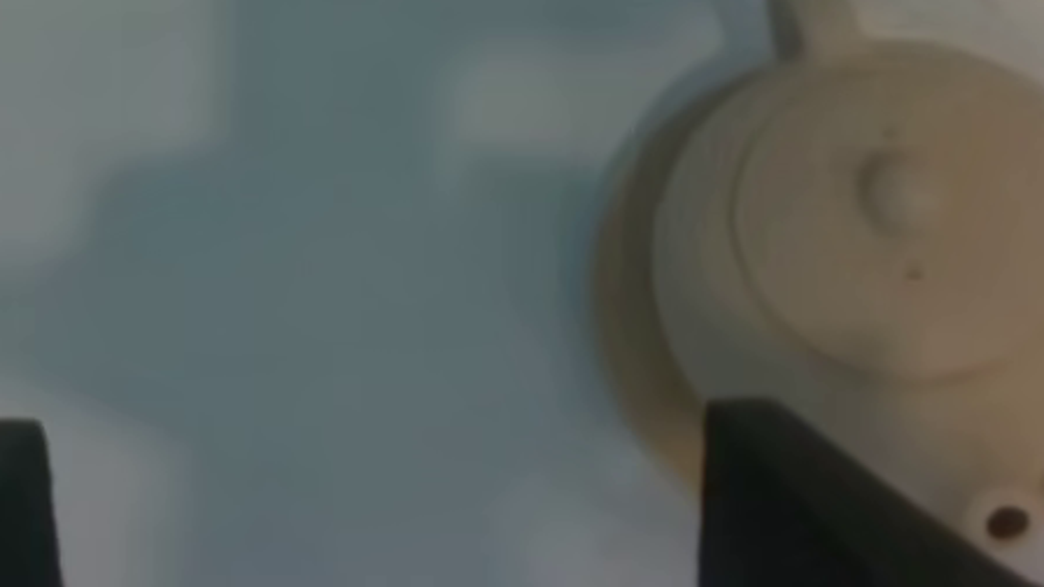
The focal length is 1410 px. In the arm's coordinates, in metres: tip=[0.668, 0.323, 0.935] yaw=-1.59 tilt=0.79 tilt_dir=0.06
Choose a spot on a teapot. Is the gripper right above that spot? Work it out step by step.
Teapot: pixel (893, 231)
Spot straight below the gripper: (439, 578)
Error right in the picture ≈ 0.086 m
Error up in the picture ≈ 0.054 m
Picture right, in the arm's axes = (cos(yaw), sin(yaw)) = (cos(-1.59), sin(-1.59)) = (-0.019, -1.000)
Picture up, in the arm's axes = (-sin(yaw), cos(yaw)) = (1.000, -0.019)
Move = error right · picture right + error up · picture up = 0.086 · (-0.019, -1.000) + 0.054 · (1.000, -0.019) = (0.052, -0.087) m
Goal = tip + move = (0.668, 0.323) + (0.052, -0.087) = (0.720, 0.236) m
Length of the move = √(0.052² + (-0.087)²) = 0.101 m
Lined up (within 0.02 m)? 0.101 ≥ 0.02, so no
